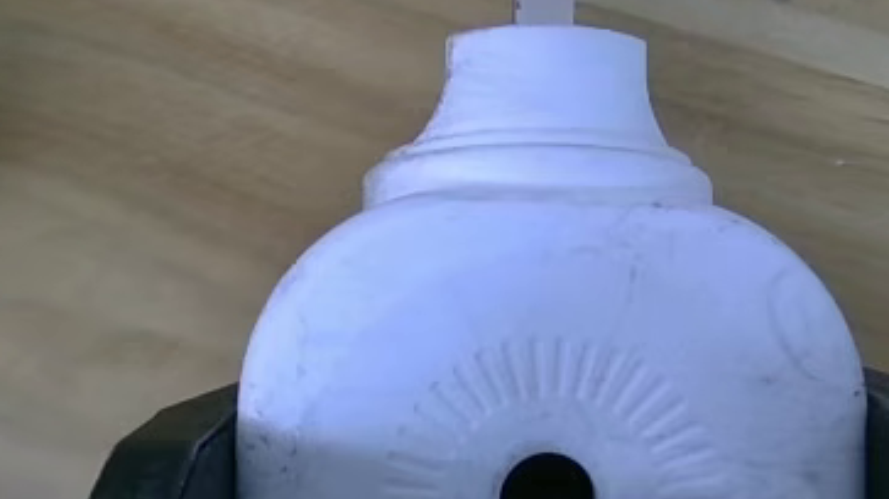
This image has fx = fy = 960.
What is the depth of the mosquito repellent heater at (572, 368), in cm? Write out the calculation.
True span ≈ 5.5 cm
Edges: (243, 368), (860, 368)
Span in pixels = 860 − 243 = 617 px
Distance = focal length × true span / span in pixels = 960 × 5.5 / 617 = 8.6 cm
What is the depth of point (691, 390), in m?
0.082
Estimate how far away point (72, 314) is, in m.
0.134
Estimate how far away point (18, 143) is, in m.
0.133
